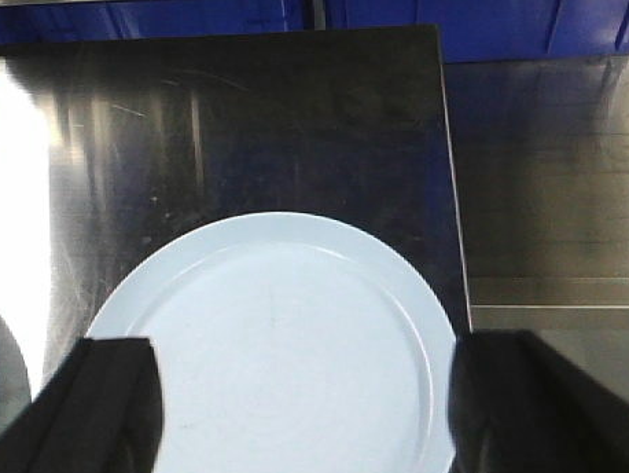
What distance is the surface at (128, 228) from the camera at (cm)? About 40.1 cm
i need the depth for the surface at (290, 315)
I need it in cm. About 35.7 cm
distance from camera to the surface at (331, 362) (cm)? About 34.1 cm
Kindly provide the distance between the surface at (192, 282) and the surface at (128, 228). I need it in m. About 0.061 m
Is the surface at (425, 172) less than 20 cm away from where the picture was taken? No
